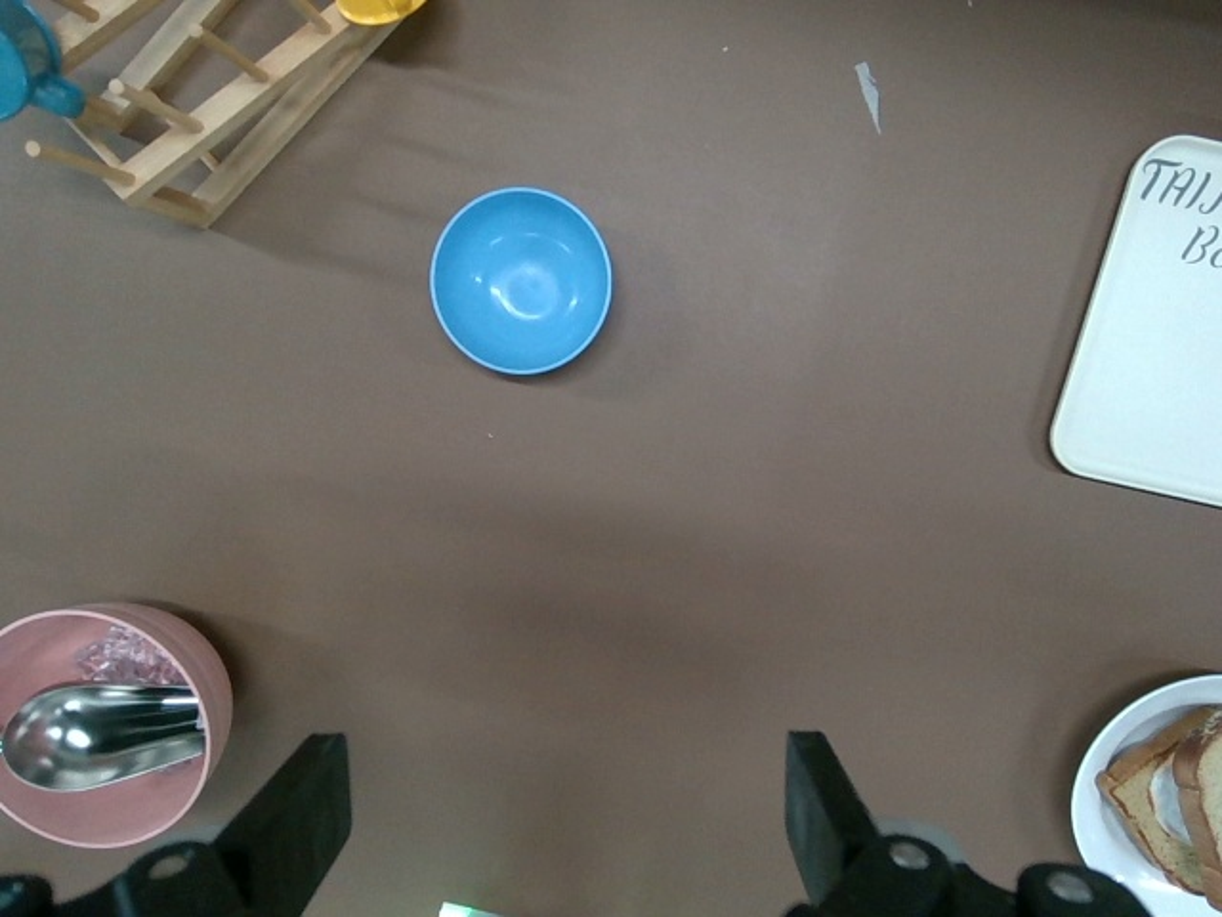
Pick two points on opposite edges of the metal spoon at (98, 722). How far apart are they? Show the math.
Physical span ≈ 8.0 cm
Opposite edges: (92, 685), (108, 783)
Span in the image = √((108 - 92)² + (783 - 685)²) = 99 px
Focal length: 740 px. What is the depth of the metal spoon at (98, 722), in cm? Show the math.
Distance = focal length × physical span / span in the image = 740 × 8.0 / 99 = 59.8 cm
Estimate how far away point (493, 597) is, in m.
0.632
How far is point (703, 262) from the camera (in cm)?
58.3
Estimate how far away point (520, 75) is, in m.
0.567
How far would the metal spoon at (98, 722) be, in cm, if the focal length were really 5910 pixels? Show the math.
Distance = focal length × physical span / span in the image = 5910 × 8.0 / 99 = 477.6 cm
